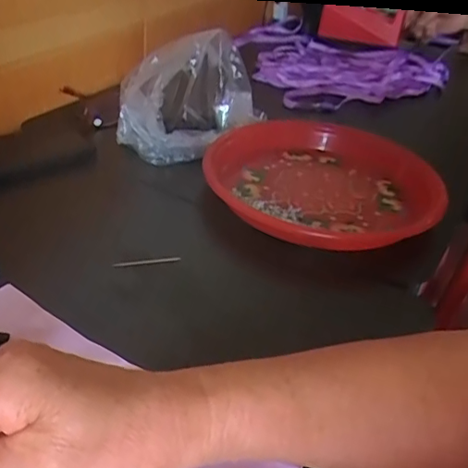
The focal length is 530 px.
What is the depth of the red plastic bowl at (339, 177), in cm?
53.6
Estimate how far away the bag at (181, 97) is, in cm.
57.9
